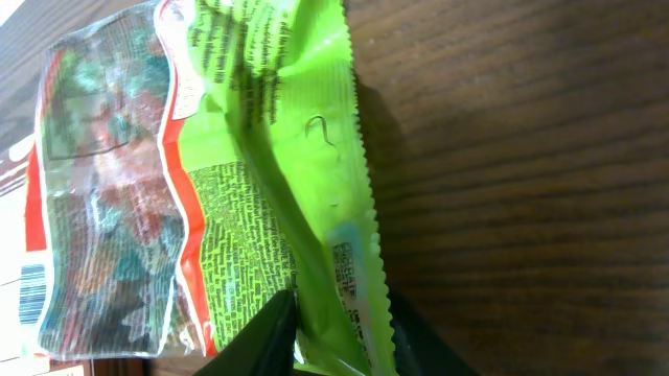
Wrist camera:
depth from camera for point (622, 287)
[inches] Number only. 3.1
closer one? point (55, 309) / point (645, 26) point (645, 26)
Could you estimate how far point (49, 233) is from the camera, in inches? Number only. 5.5
